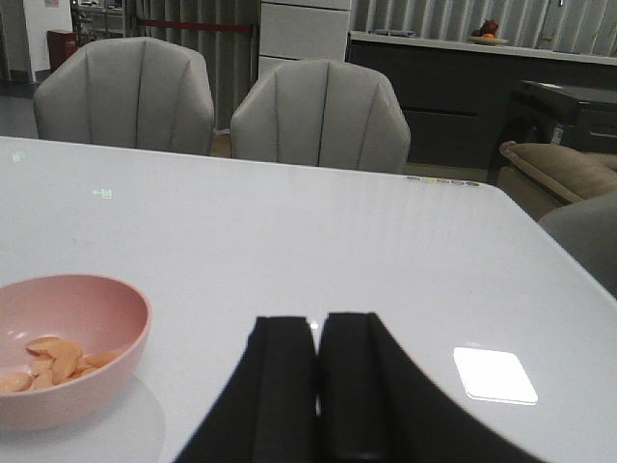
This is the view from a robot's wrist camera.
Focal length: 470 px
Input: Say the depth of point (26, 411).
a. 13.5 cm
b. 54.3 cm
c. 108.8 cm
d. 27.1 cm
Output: d
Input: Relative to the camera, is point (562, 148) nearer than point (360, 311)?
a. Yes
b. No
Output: b
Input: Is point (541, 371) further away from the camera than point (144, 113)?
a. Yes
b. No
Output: b
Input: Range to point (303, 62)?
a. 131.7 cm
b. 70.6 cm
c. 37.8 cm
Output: a
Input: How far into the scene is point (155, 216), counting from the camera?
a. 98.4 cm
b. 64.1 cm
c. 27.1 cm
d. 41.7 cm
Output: b
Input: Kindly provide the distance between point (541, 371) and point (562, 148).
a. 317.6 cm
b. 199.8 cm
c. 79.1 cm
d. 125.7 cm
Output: d
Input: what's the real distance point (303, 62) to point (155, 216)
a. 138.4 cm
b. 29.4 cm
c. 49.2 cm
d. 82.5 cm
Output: d
